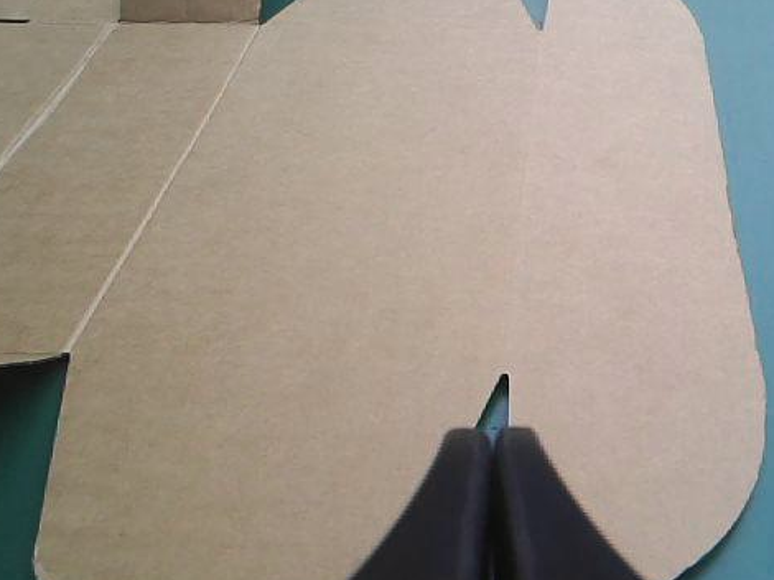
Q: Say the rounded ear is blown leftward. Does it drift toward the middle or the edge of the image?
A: the middle
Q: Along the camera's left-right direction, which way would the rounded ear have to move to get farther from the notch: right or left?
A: right
